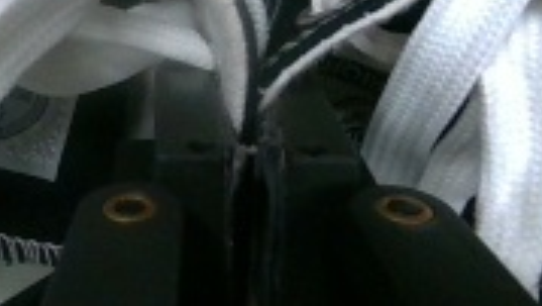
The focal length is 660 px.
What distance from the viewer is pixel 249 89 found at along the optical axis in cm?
9.7

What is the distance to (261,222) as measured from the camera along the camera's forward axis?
8.6 cm

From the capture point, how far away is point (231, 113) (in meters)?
0.095

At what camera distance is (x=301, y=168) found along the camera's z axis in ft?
0.261

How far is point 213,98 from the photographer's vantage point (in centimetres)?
9.5

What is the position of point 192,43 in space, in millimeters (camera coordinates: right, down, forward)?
(-13, -17, 103)

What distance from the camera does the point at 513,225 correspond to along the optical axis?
9.6 centimetres

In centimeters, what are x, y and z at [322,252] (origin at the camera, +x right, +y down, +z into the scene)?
(0.6, 1.2, 8.3)

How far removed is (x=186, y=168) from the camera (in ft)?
0.263

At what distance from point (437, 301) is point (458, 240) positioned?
10 mm

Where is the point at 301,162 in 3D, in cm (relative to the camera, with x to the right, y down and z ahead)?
(0.3, 0.1, 8.0)

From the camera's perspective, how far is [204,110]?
0.092 metres

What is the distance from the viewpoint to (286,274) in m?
0.083
